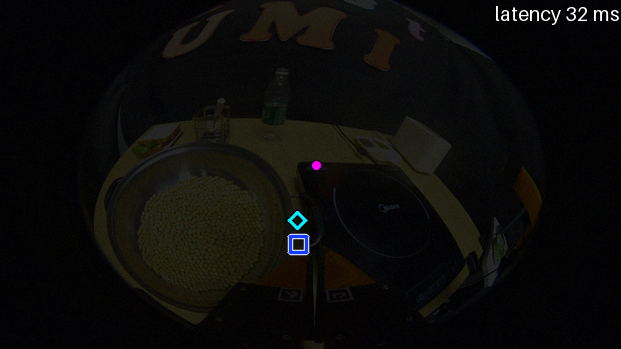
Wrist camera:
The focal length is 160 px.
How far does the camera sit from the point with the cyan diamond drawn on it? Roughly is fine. 23 centimetres
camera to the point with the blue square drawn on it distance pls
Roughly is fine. 19 centimetres
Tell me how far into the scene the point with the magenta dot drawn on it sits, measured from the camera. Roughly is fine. 26 centimetres
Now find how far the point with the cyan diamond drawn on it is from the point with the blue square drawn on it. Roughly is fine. 4 centimetres
